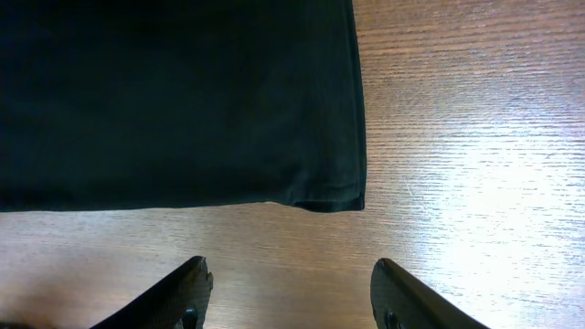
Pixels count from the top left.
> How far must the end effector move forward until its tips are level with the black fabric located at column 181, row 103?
0.110 m
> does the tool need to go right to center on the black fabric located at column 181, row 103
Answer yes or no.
no
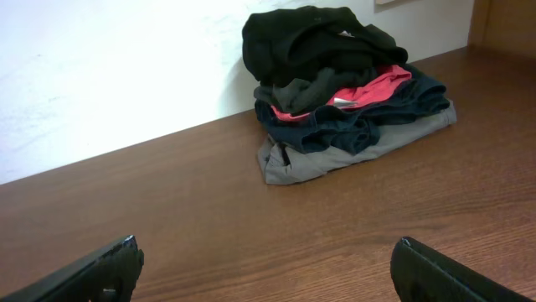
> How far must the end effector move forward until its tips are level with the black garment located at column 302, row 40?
0.344 m
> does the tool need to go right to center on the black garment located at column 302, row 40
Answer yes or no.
yes
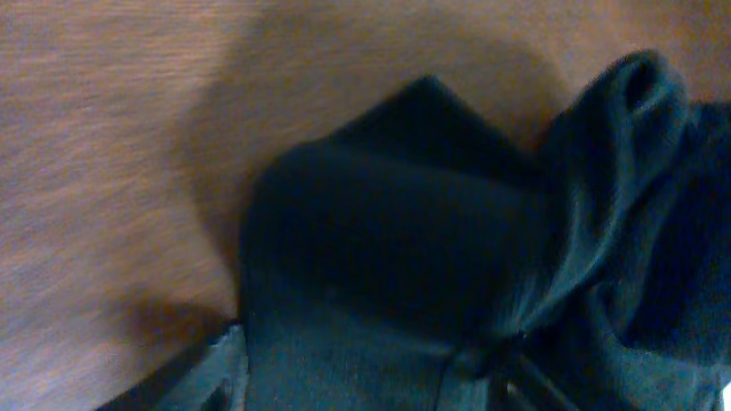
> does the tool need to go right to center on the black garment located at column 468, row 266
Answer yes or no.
yes
